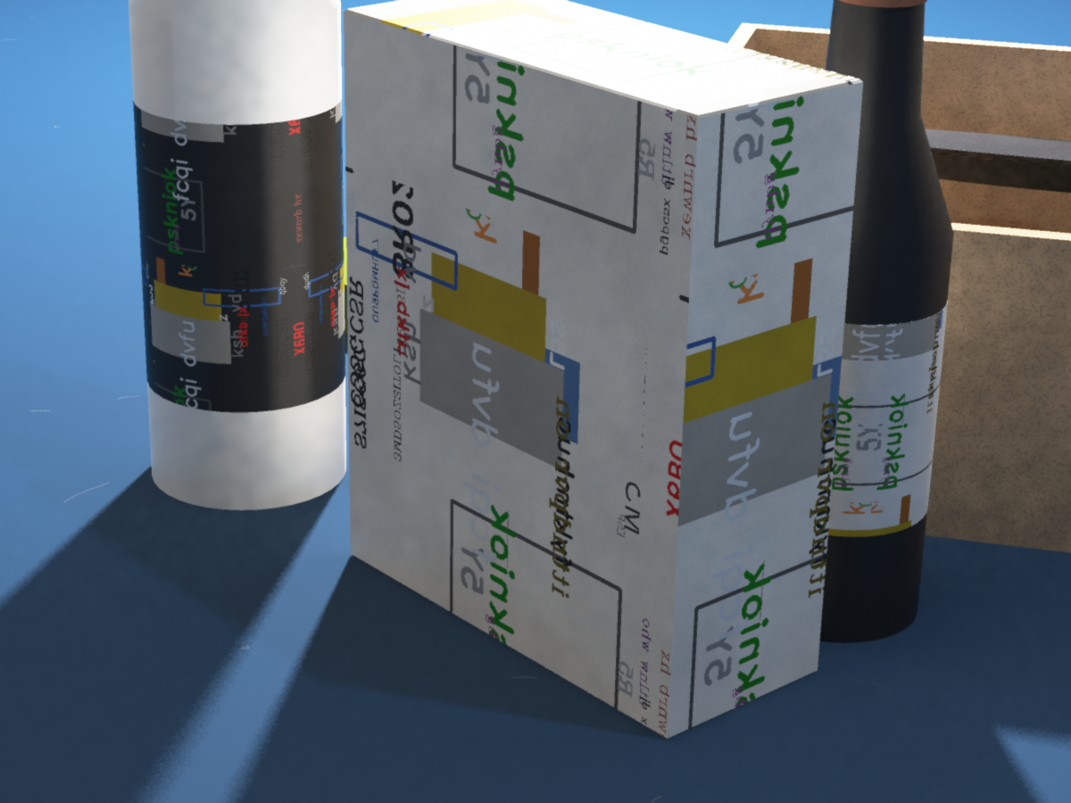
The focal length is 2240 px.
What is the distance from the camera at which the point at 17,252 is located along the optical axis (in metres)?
1.118

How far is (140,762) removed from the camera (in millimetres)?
679

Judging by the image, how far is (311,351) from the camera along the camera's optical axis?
834mm

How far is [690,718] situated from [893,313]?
14.4 cm

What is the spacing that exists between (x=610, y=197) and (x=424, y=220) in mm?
93

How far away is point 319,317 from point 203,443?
0.211 feet

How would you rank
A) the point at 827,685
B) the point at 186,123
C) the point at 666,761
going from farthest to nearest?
the point at 186,123 > the point at 827,685 > the point at 666,761

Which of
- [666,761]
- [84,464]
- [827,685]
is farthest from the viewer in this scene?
[84,464]

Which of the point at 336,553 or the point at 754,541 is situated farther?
the point at 336,553

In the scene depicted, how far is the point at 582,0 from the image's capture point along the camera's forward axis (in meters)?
1.684

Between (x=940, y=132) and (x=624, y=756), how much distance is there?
44.8cm

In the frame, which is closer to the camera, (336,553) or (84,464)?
(336,553)

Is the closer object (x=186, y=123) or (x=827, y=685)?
(x=827, y=685)

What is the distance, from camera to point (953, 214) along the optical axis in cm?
108.9

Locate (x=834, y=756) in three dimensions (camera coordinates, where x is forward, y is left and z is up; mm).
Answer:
(690, -92, -110)

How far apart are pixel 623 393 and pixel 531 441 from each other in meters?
0.051

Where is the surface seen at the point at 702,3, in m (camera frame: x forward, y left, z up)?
(1.684, -0.126, 0.300)

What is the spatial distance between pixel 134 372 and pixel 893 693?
395mm

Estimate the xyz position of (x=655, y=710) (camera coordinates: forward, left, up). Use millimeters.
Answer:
(698, -37, -96)

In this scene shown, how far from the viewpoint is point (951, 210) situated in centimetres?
108.8

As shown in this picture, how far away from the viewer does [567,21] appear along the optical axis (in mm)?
724

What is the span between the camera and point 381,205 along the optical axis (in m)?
0.745

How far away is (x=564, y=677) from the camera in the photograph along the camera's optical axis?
0.730m
